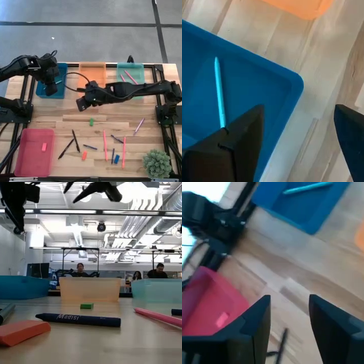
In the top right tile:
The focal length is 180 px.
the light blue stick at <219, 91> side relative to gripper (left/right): Left
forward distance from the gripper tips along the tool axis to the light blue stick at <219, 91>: 7.4 in
